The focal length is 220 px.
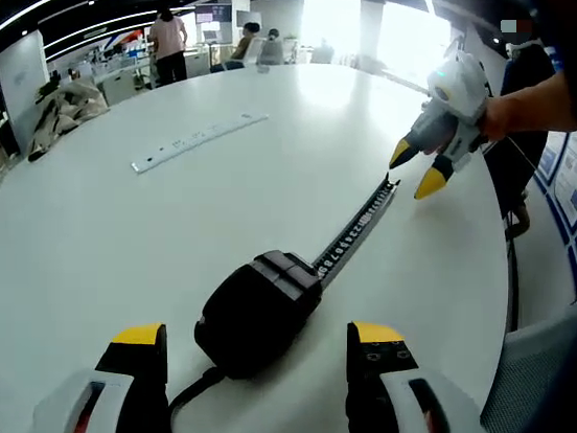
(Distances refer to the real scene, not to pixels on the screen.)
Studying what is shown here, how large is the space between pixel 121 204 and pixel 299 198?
243 mm

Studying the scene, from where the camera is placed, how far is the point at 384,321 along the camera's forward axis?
177 millimetres

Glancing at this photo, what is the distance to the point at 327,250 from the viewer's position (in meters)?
0.22

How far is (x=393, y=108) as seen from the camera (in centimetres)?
68.8

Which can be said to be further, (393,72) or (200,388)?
(393,72)

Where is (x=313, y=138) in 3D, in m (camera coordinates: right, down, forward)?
(0.048, -0.147, 0.401)

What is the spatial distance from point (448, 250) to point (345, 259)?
0.17m

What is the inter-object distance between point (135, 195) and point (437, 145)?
441mm

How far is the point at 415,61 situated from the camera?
2964 millimetres

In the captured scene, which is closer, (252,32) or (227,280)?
(227,280)

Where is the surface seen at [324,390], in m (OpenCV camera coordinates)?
(0.032, 0.135, 0.133)

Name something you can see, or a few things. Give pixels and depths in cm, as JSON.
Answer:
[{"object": "tape measure", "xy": [260, 314], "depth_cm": 10.0}]

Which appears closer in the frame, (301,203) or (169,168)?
(301,203)

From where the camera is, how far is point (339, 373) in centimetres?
14.3

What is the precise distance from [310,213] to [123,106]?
2.500ft

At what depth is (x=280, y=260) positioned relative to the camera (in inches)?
4.89

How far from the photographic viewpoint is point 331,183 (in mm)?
309

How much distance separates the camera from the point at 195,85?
676 mm
